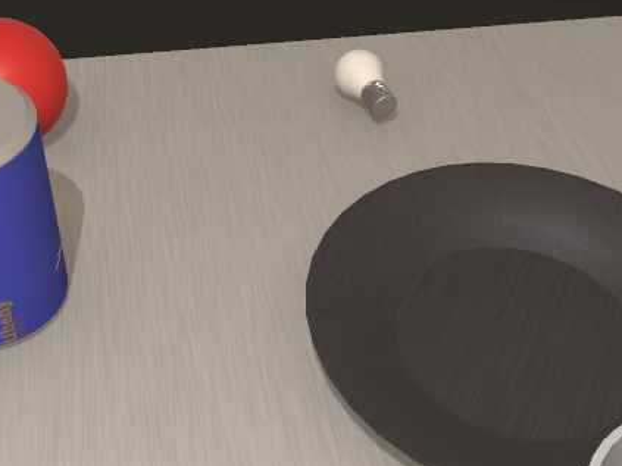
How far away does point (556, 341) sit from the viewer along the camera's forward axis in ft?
1.474

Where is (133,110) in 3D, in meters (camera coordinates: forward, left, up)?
(0.566, 0.108, 0.074)

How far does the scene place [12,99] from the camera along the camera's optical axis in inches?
15.31

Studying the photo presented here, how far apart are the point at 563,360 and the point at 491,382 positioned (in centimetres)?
3.8

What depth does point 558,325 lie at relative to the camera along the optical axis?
457 millimetres

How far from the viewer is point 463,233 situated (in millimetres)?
494

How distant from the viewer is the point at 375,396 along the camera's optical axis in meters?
0.405

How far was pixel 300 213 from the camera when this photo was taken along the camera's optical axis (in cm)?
50.9

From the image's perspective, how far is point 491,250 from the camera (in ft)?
1.610

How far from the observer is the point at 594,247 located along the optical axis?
1.604 ft

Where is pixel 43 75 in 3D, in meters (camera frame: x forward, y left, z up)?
(0.500, 0.144, 0.085)
